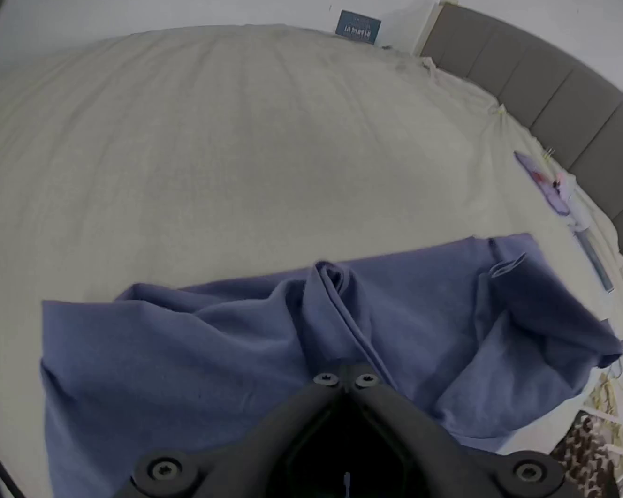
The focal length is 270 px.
| foreground pick, pixel [295, 368] vs pixel [355, 51] | pixel [295, 368] |
| measured distance pixel [355, 51] to pixel [320, 322] | 0.775 m |
| lens-to-pixel [320, 322] distance | 0.133 m |
